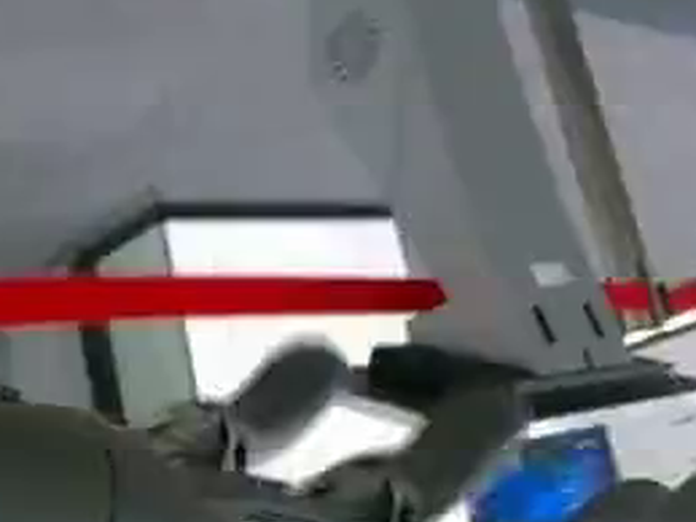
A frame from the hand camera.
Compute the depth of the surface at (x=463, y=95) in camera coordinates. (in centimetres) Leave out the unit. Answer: 142.1
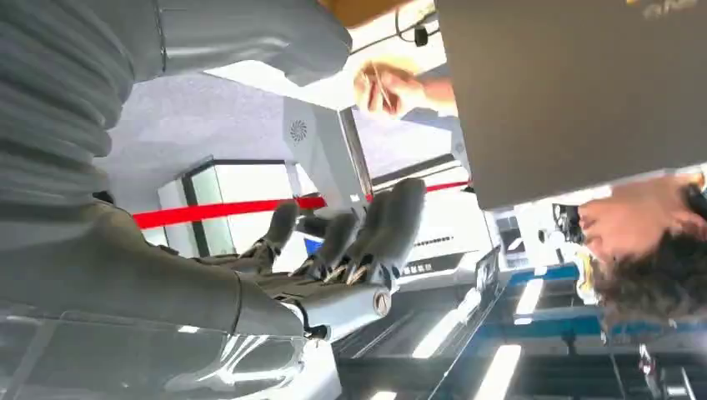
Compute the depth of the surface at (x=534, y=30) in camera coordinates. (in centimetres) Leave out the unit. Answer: 31.1
